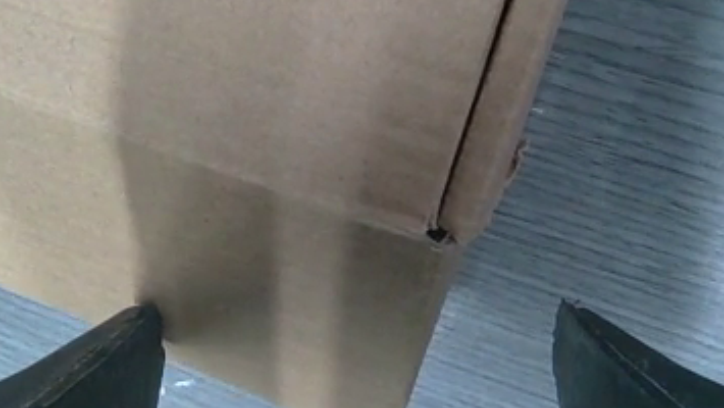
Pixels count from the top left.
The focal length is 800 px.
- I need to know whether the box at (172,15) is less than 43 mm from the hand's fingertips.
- no
